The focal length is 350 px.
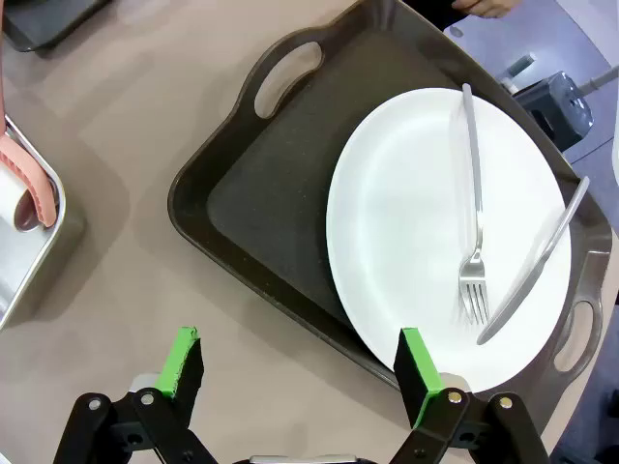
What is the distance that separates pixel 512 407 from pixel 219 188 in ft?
0.730

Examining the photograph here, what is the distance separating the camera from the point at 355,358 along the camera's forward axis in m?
0.227

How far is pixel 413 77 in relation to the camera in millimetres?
294

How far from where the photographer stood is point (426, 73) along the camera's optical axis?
29.8 centimetres

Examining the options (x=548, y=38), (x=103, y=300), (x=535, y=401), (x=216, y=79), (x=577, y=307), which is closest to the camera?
(x=103, y=300)

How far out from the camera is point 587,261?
0.320 metres

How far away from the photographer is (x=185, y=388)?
0.328ft

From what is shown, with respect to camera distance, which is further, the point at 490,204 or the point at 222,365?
the point at 490,204

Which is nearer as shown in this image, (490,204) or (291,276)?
(291,276)

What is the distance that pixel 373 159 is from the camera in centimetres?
26.4

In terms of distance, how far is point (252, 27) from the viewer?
26.8 centimetres

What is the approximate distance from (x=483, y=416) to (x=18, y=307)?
0.841ft

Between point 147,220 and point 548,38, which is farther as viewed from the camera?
point 548,38

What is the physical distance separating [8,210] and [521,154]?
17.26 inches

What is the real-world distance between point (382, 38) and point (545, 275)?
11.15 inches

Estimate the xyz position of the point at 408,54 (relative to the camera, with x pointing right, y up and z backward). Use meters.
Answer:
(0.094, 0.176, -0.297)

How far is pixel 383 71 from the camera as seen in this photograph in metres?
0.288

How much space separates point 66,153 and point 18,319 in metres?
0.132

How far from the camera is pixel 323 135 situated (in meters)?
0.267

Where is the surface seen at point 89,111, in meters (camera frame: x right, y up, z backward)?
(-0.178, 0.102, -0.231)

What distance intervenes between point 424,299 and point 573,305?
0.681 ft

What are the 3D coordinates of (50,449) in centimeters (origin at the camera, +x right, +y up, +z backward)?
(-21.1, -17.1, -18.9)

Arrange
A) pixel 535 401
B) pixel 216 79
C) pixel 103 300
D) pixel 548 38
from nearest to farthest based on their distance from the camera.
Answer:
pixel 103 300, pixel 216 79, pixel 535 401, pixel 548 38
